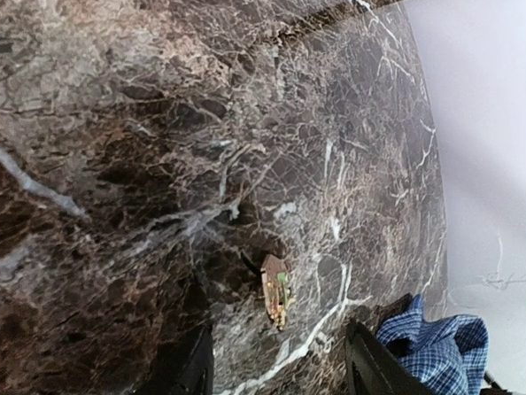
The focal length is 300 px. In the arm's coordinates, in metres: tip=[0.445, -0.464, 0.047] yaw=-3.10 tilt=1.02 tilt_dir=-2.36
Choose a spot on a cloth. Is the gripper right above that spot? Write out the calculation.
Cloth: at (444, 354)
Spot straight below the gripper: (230, 330)
Offset right in the picture ≈ 0.167 m
Offset up in the picture ≈ -0.066 m
Picture right, in the arm's axes = (cos(yaw), sin(yaw)) = (cos(-3.10), sin(-3.10)) = (-0.999, -0.042)
Picture up, in the arm's axes = (-sin(yaw), cos(yaw)) = (0.042, -0.999)
Move = offset right * picture right + offset up * picture up = 0.167 * (-0.999, -0.042) + (-0.066) * (0.042, -0.999) = (-0.170, 0.059) m
Goal = tip + move = (0.445, -0.464) + (-0.170, 0.059) = (0.275, -0.405) m
Distance to move = sqrt((-0.170)^2 + 0.059^2) = 0.180 m
Lined up (within 0.02 m)? 0.180 >= 0.02, so no
